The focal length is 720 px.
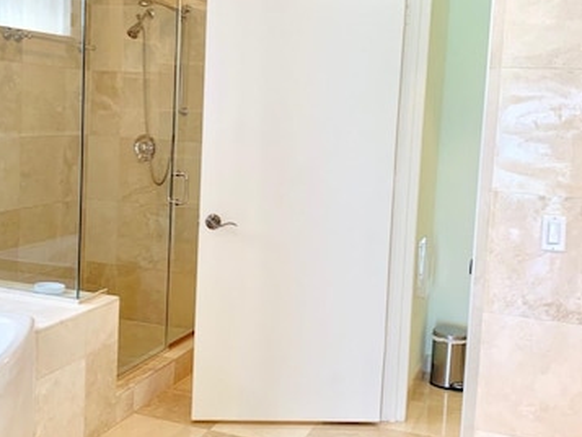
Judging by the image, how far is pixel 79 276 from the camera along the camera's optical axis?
3065 mm

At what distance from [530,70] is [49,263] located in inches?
82.3

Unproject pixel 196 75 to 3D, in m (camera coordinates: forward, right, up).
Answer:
(3.79, -0.51, 0.76)

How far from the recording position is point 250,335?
318cm

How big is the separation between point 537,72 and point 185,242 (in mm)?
2184

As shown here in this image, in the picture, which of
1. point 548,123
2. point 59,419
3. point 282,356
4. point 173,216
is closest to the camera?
point 548,123

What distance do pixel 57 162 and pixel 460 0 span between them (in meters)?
2.22

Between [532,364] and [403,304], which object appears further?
[403,304]

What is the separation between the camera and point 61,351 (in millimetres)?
2698

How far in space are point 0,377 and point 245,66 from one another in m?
1.57

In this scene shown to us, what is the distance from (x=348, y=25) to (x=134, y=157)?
128 centimetres

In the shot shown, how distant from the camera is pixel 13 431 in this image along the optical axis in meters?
2.26

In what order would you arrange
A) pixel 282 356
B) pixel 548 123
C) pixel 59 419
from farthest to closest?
pixel 282 356 → pixel 59 419 → pixel 548 123

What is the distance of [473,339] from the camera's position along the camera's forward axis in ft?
7.88

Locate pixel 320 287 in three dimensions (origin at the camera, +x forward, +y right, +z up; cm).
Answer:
(317, 13, -30)

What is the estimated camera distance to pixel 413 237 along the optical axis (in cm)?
321

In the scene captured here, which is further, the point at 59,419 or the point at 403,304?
the point at 403,304

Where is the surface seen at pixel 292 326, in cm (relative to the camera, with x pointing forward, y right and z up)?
(318, 0, -47)

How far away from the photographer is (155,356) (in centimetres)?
360

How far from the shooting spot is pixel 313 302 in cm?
317

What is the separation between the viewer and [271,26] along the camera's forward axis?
9.80ft

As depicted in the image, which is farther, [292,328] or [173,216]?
[173,216]

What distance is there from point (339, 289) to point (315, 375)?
0.40 metres
